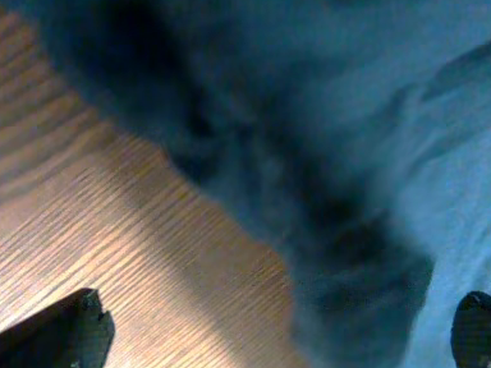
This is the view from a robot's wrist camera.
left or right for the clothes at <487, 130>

The clothes at <487, 130>? right.

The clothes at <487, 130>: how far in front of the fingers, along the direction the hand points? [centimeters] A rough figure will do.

Something like 6cm.

